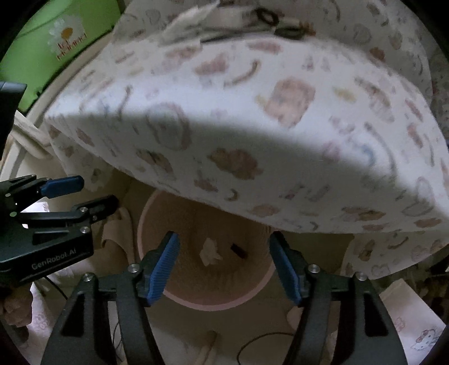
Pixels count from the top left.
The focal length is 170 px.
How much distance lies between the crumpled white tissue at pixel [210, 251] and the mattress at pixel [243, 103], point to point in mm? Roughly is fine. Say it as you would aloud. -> Four hundred twenty-six millimetres
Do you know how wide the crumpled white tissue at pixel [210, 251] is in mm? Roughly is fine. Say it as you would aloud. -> Fifty-two millimetres
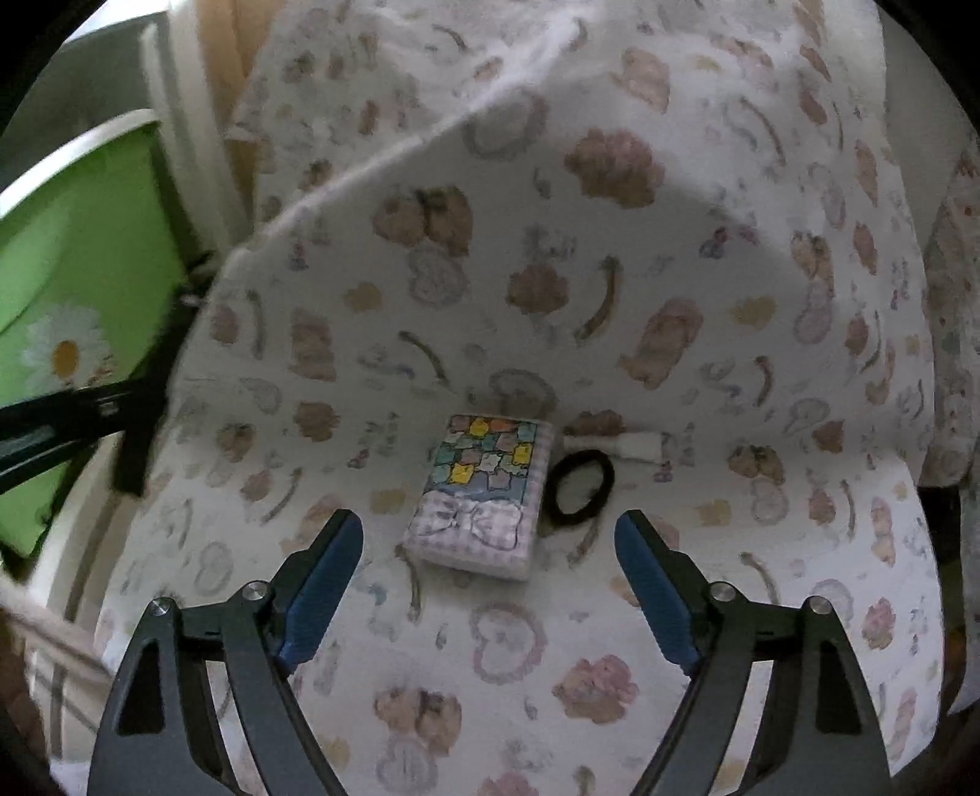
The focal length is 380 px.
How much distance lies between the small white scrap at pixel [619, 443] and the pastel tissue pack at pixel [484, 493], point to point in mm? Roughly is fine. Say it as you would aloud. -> Seventy-nine millimetres
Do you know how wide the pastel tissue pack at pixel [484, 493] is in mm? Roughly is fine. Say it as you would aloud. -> Forty-nine millimetres
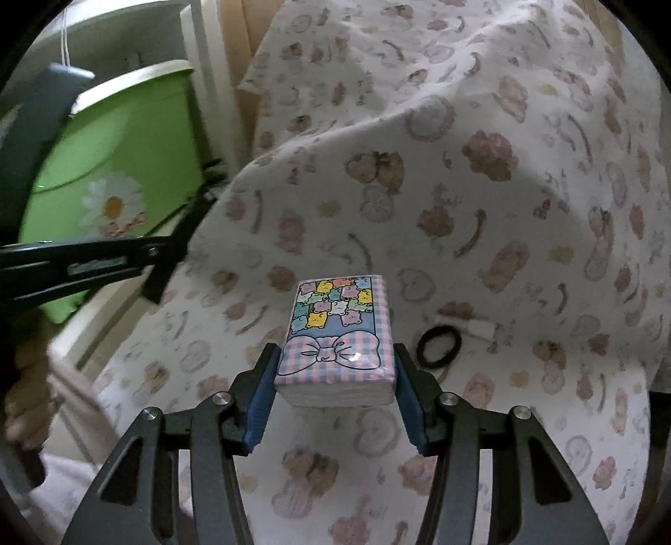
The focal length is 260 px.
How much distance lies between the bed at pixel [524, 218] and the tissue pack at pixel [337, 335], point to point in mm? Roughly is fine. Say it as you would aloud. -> One hundred thirty millimetres
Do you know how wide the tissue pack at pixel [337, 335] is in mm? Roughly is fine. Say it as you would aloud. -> Forty-eight millimetres
